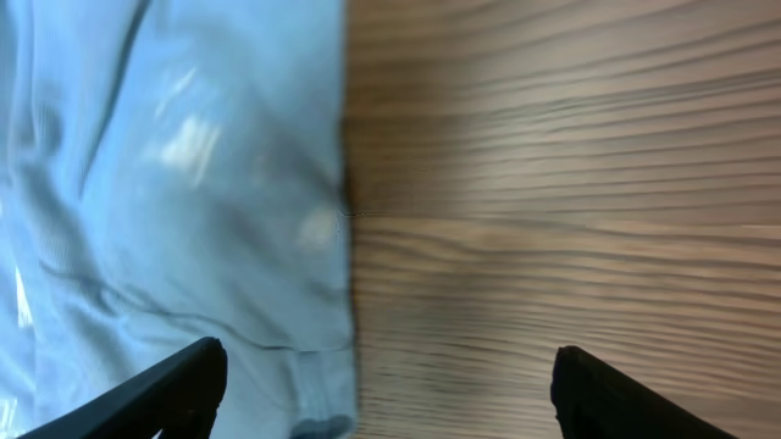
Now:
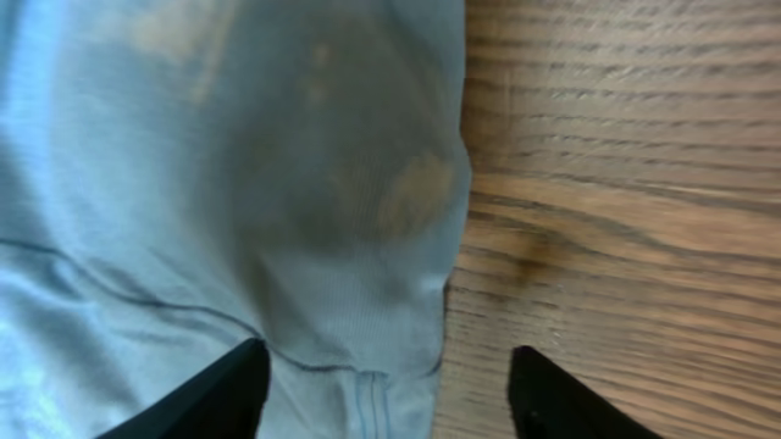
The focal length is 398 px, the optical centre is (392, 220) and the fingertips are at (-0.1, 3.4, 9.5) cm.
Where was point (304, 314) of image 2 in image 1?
[261, 313]
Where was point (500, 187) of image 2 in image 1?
[377, 224]
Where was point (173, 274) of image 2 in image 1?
[178, 293]
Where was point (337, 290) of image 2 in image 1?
[279, 298]
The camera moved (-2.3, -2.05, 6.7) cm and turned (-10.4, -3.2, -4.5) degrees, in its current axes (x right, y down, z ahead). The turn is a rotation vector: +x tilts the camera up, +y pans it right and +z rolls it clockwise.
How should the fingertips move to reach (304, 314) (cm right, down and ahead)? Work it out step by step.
Same point in image 1: (261, 313)
Lens distortion: small
Without the rotation = (261, 313) rotated by (10.4, 3.2, 4.5) degrees = (284, 229)
Shift in y = 229 - 314 = -85 px
Pixels from centre = 229 - 220 = 9 px
Depth = (focal length × move down - pixels from centre × move ahead) / shift = (398 × (-2.05) - 9 × 6.7) / (-85) = (-815.9 - 60.3) / (-85) = -876.2 / (-85) = 10.3 cm
Right of the camera = (x - centre x) × depth / focal length = (304 - 392) × 10.3 / 398 = -2.3 cm
Down from the camera = (y - centre y) × depth / focal length = (314 - 220) × 10.3 / 398 = 2.4 cm
From the fingertips = (right, down, depth) - fingertips = (-2.3, 2.4, 10.3) - (-0.1, 3.4, 9.5) = (-2.2, -1.0, 0.8) cm
Between the fingers? maybe
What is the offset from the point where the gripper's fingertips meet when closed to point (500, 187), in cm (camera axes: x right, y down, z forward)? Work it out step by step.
Same point in image 1: (377, 224)
Lens distortion: small
Without the rotation = (377, 224) rotated by (10.4, 3.2, 4.5) degrees = (402, 151)
Shift in x = 402 - 500 = -98 px
Pixels from centre = 402 - 392 = 10 px
Depth = (focal length × move right - pixels from centre × move ahead) / shift = (398 × (-2.3) - 10 × 6.7) / (-98) = (-915.4 - 67) / (-98) = -982.4 / (-98) = 10.0 cm
Right of the camera = (x - centre x) × depth / focal length = (500 - 392) × 10.0 / 398 = 2.7 cm
Down from the camera = (y - centre y) × depth / focal length = (187 - 220) × 10.0 / 398 = -0.8 cm
From the fingertips = (right, down, depth) - fingertips = (2.7, -0.8, 10.0) - (-0.1, 3.4, 9.5) = (2.8, -4.2, 0.5) cm
Between the fingers? no
